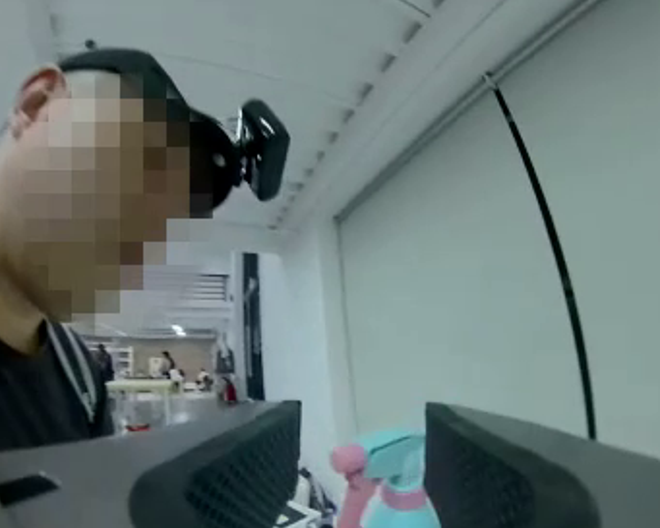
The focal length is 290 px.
**i need the depth for pixel column 283, row 229
Report lengths in meters.**
3.33 m

**I want to know how far pixel column 382, row 72 is from the camera. Report lengths in meters.**
1.54 m

**Let me know whether pixel column 242, row 74 is farther from the camera than 0.8 m.**
yes

**Is pixel column 604, row 343 farther from the camera than pixel column 239, row 89, or is it the other way around?**
pixel column 239, row 89

**Depth to pixel column 517, row 153, please. Report lengths in meters.**
1.07 m

